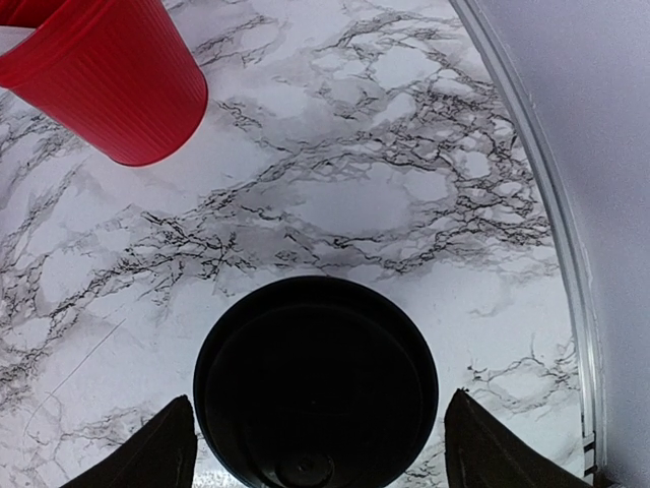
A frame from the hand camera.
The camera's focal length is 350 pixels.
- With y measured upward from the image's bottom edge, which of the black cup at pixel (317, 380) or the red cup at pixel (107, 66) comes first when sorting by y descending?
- the red cup
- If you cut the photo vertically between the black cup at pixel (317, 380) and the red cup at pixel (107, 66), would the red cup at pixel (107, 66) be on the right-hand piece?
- no
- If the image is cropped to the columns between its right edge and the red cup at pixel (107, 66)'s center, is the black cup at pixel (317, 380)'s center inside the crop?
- yes
